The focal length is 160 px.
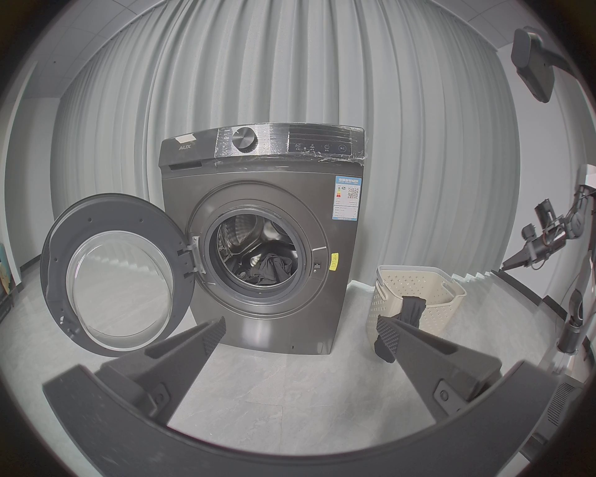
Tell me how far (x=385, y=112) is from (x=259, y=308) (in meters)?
1.24

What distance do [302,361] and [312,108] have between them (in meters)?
1.31

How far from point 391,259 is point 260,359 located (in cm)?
104.7

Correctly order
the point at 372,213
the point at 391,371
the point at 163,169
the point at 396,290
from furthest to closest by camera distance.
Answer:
the point at 372,213, the point at 396,290, the point at 391,371, the point at 163,169

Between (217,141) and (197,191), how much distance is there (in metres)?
0.15

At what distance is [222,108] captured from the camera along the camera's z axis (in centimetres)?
74.6

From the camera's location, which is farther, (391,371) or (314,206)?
(391,371)

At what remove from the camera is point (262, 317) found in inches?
21.69

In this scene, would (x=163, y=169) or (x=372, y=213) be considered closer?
(x=163, y=169)

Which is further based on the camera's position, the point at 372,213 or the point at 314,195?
the point at 372,213

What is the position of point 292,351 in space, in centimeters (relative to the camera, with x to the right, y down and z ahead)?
(-2.3, 49.7, 61.6)

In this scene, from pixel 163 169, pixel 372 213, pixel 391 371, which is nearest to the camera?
pixel 163 169

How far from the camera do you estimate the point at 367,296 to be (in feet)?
3.36

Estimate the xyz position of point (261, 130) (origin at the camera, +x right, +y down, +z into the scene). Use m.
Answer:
(-0.092, -0.268, 0.352)

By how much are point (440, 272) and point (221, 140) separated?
108.0cm

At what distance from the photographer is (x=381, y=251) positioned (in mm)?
1043

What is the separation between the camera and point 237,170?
385 millimetres

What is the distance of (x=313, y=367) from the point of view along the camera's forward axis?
0.58 meters

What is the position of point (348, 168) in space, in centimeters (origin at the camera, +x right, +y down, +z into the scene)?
(12.5, -17.2, 37.1)

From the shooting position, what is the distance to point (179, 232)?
0.42 meters

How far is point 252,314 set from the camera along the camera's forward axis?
1.805 ft

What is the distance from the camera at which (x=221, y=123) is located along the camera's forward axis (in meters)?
0.78

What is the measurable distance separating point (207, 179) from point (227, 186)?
0.204 feet
